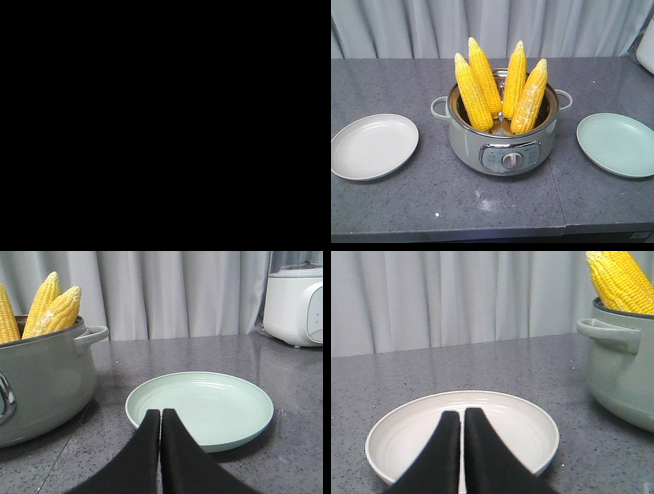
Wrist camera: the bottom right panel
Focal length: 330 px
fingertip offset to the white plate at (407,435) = 0.055 m left, 0.161 m down and 0.215 m forward.
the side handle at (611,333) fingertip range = 0.264 m.
